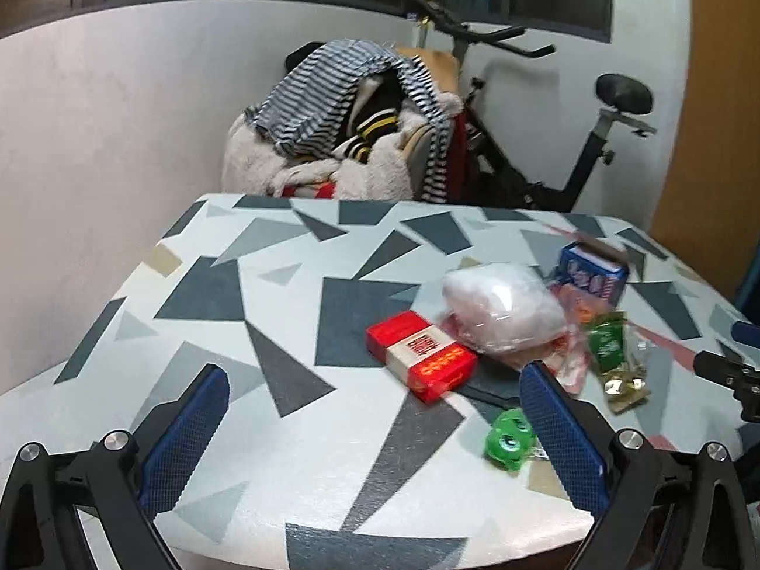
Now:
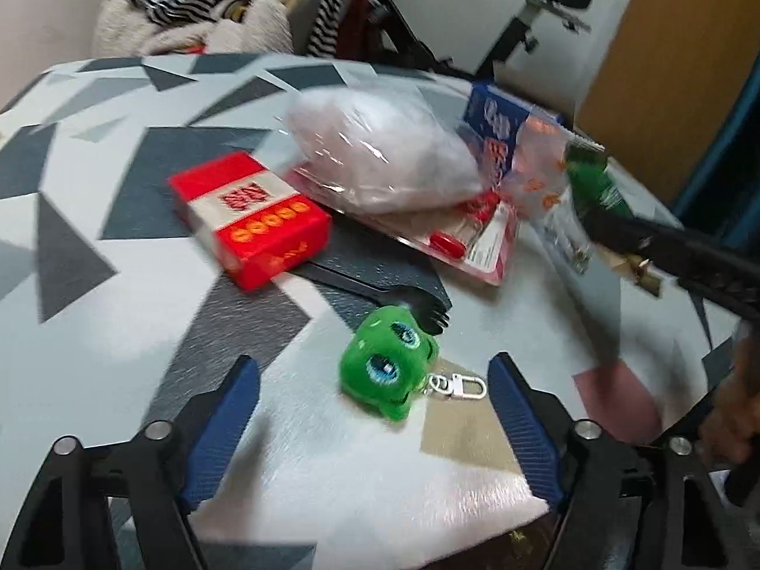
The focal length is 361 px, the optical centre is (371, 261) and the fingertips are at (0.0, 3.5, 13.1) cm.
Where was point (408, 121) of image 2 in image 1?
[521, 295]
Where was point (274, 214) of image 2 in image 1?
[443, 357]
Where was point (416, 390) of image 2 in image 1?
[525, 456]
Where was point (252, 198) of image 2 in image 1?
[428, 346]
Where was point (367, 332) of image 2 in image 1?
[500, 424]
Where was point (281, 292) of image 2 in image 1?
[446, 403]
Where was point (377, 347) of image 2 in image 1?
[505, 431]
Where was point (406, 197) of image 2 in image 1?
[522, 343]
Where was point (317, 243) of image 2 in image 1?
[468, 373]
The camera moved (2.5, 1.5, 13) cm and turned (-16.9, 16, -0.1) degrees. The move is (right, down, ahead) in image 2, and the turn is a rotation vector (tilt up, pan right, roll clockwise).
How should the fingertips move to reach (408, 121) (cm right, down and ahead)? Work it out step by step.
Match in image 1: (521, 295)
Lens distortion: too large to triangulate
Estimated depth ≈ 18.8 cm
Right of the camera ≈ 2.0 cm
Down from the camera ≈ -7.8 cm
Offset = (right, down, depth) - fingertips = (2.0, -7.8, 18.8) - (0.0, 3.5, 13.1) = (2.0, -11.3, 5.7) cm
Would the fingertips close on that exact spot? no
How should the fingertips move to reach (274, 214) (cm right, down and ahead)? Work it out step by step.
Match in image 1: (443, 357)
Lens distortion: too large to triangulate
Estimated depth ≈ 17.9 cm
Right of the camera ≈ -5.0 cm
Down from the camera ≈ -2.4 cm
Offset = (right, down, depth) - fingertips = (-5.0, -2.4, 17.9) - (0.0, 3.5, 13.1) = (-5.0, -5.9, 4.8) cm
Would the fingertips close on that exact spot? no
